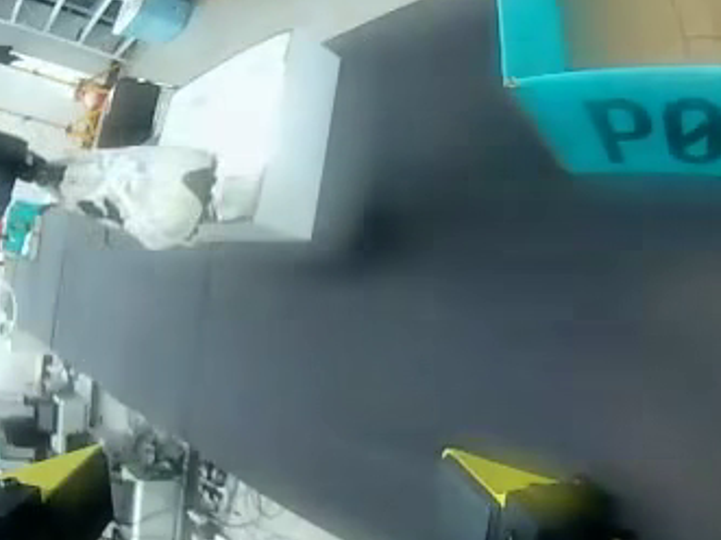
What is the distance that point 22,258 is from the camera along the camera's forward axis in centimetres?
228.5

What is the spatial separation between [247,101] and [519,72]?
545 mm

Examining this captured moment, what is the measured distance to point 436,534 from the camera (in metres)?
0.412

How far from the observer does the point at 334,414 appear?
0.535m

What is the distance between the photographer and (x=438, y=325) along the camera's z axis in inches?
18.50

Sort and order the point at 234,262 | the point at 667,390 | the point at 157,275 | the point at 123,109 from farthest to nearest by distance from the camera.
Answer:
1. the point at 123,109
2. the point at 157,275
3. the point at 234,262
4. the point at 667,390

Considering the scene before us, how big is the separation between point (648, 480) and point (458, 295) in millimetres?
261

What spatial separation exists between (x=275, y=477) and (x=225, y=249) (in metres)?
0.386

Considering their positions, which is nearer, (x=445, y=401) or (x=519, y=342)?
(x=519, y=342)

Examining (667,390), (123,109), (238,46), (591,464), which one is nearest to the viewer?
(667,390)

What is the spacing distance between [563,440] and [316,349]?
32.4 cm

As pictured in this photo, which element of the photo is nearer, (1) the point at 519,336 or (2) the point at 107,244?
(1) the point at 519,336

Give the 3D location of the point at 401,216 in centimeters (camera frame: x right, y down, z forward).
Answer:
(4.8, -6.1, 52.7)

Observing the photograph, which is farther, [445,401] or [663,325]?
[445,401]

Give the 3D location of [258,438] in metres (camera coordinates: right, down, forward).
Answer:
(-0.141, 0.242, 0.614)

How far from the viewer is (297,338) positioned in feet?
1.969

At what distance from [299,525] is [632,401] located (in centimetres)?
150.2

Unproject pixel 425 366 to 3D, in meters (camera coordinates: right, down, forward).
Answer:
(0.069, 0.099, 0.468)

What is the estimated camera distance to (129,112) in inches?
55.60

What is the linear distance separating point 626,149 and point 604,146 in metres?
0.019

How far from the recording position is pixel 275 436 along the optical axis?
0.593 m

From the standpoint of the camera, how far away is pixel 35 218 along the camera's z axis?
2299 millimetres

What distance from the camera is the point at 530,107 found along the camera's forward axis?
0.312 meters
